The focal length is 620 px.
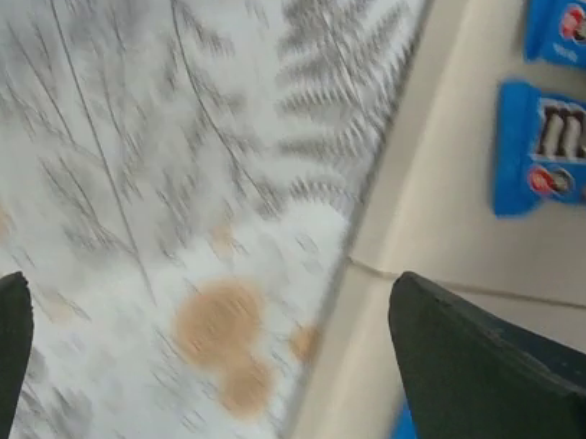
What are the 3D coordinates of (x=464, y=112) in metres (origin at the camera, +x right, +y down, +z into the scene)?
(0.077, -0.049, 0.296)

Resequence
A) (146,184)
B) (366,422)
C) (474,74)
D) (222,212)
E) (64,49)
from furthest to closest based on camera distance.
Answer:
1. (366,422)
2. (474,74)
3. (222,212)
4. (146,184)
5. (64,49)

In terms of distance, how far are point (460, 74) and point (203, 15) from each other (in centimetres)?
11.9

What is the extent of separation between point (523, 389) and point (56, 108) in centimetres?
18.6

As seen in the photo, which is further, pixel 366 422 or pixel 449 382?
pixel 366 422

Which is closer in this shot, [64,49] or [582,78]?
[64,49]

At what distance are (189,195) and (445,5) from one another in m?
0.144

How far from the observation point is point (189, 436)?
11.69 inches

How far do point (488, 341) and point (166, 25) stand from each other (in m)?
0.180

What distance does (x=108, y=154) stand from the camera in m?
0.235

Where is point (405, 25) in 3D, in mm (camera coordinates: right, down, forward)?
(51, -91, 298)

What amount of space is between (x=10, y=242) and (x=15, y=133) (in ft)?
0.136

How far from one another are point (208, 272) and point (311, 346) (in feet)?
0.258

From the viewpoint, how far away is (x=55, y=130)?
22.1 cm

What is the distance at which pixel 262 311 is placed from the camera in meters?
0.300

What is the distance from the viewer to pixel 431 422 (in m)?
0.126

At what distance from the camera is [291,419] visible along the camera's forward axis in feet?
1.088

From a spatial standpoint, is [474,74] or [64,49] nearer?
[64,49]

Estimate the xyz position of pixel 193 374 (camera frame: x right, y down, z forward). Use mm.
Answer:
(-47, 73, 288)

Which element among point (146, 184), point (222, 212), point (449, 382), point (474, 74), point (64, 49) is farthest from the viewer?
point (474, 74)

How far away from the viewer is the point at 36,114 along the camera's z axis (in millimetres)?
215

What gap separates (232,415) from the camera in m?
0.308

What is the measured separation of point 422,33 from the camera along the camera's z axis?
305 mm
